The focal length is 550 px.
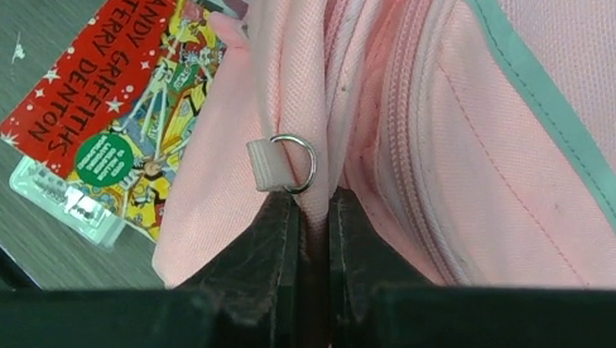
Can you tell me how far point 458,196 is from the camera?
0.470 ft

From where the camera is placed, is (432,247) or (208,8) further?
(208,8)

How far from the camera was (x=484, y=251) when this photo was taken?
0.15m

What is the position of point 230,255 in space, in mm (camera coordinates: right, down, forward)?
(-13, 14, 95)

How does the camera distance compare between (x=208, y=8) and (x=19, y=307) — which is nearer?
(x=19, y=307)

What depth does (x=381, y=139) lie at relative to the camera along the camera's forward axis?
0.14 m

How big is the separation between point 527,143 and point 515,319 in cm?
13.6

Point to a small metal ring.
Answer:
[294, 163]

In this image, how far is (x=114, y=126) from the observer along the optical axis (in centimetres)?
31.5

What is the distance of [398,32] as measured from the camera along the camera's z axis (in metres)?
0.14

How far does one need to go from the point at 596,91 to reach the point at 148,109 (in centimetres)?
23.7

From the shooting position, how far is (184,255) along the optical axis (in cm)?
16.6

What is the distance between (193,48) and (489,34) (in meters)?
0.22

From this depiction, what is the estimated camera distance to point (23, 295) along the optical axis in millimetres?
35

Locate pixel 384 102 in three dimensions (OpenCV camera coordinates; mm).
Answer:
(19, -18, 136)

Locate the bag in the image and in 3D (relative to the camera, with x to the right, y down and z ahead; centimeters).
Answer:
(547, 85), at (7.2, -2.7, 15.9)

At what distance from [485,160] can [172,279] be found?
0.321 feet

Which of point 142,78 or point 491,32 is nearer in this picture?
point 491,32

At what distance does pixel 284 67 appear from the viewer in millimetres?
126
